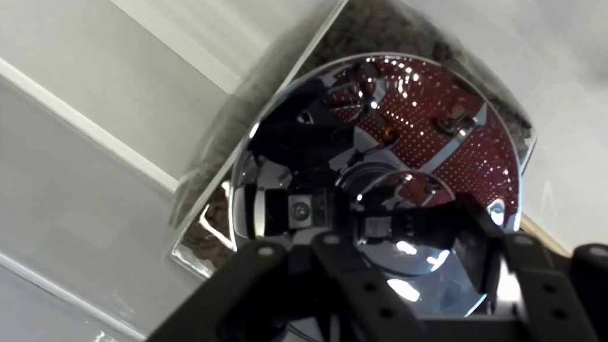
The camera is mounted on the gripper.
> Length of the straight line joining the spot at pixel (537, 105) and the lid at (388, 132)? Reply in plain English.
They're about 17.4 centimetres apart.
> Which one is closer up, the lid at (388, 132) or the spot at pixel (527, 96)? Reply in plain English.
The lid at (388, 132) is closer to the camera.
> What's the depth to the spot at pixel (74, 89)? Reply in plain English.
About 31.6 centimetres from the camera.
> For the spot at pixel (378, 37) and the spot at pixel (403, 241), whose distance to the camera is larger? Reply in plain English.
Looks like the spot at pixel (378, 37).
> How far from the camera would you say the spot at pixel (591, 153) is? Reply in plain English.
Approximately 30.4 centimetres.
